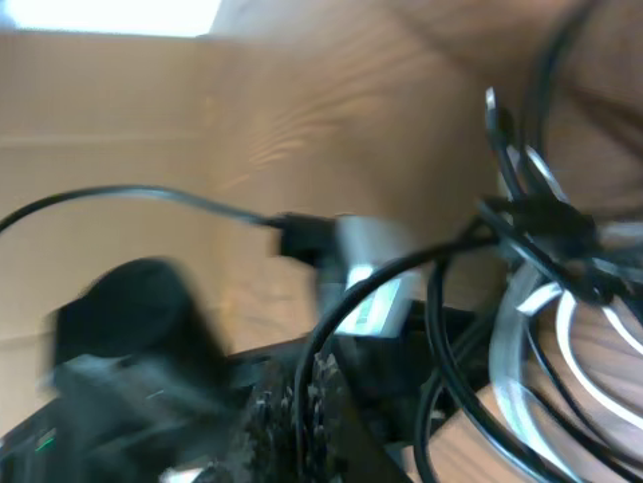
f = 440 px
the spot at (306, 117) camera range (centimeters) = 48.2
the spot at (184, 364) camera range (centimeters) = 17.9
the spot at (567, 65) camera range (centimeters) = 20.9
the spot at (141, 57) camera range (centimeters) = 89.5
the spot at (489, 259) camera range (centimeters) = 26.4
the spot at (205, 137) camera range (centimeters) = 95.5
